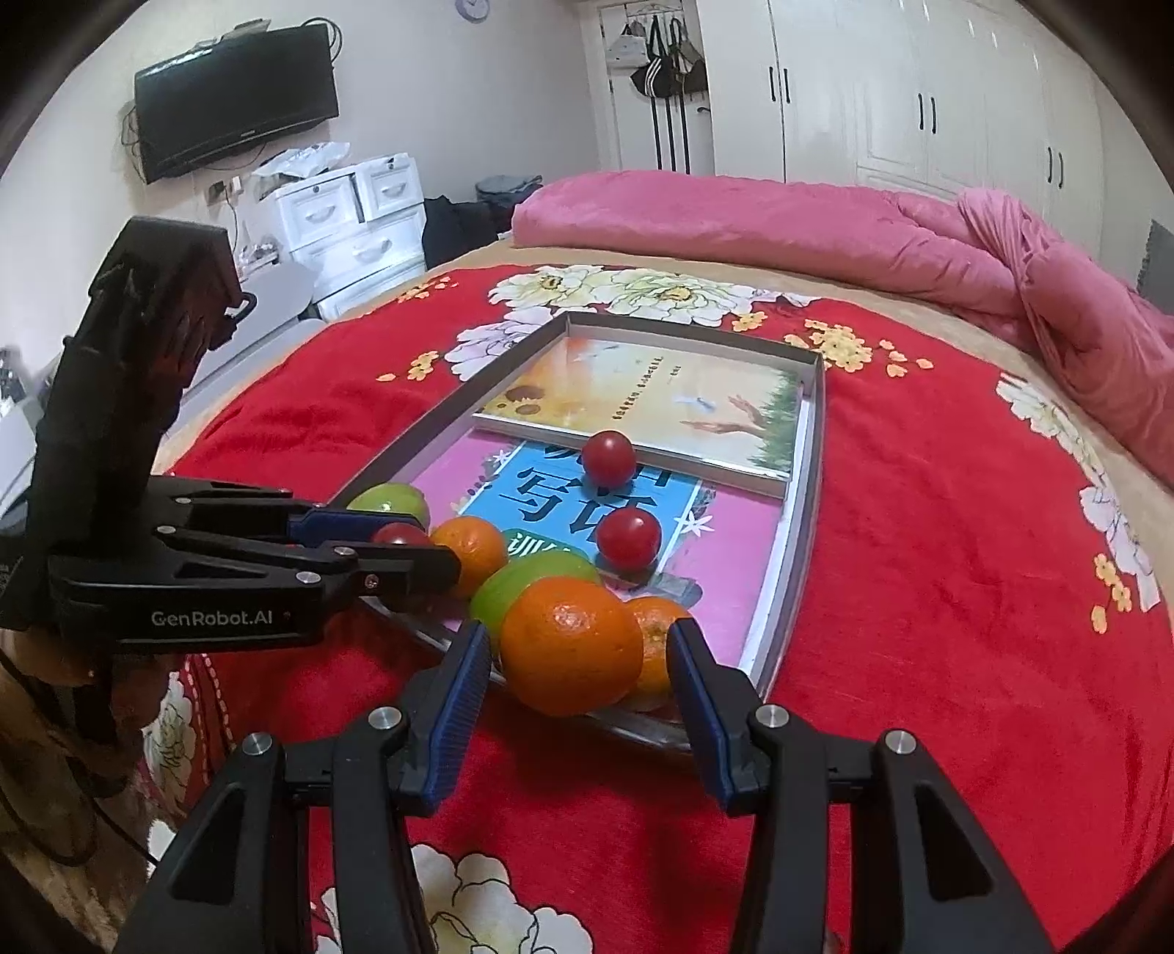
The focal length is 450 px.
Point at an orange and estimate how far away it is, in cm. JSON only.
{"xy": [572, 643], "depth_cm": 11.3}
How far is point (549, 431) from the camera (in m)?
0.27
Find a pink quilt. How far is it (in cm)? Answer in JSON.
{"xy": [642, 210], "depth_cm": 63.7}
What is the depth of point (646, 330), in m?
0.35
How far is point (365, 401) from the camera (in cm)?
34.7
